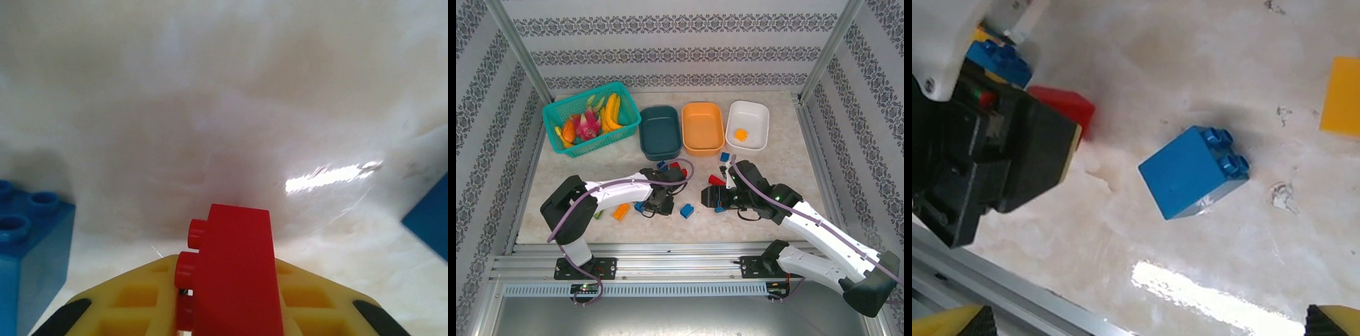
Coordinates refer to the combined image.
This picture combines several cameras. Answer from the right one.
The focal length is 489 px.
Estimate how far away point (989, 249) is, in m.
0.351
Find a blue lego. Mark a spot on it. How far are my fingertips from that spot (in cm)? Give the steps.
Where the fingertips would meet: pixel (1151, 329), depth ≈ 9.3 cm
Blue lego: pixel (1191, 172), depth ≈ 23.4 cm
Ahead = object depth − fingertip depth = 23.4 − 9.3 = 14.1 cm
Right of the fingertips ≈ 2.0 cm
Down from the fingertips ≈ -2.3 cm
Distance = √(ahead² + right² + down²) = √(14.1² + 2.0² + (-2.3)²) = 14.4 cm
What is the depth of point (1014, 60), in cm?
32.4
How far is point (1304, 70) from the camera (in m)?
0.239
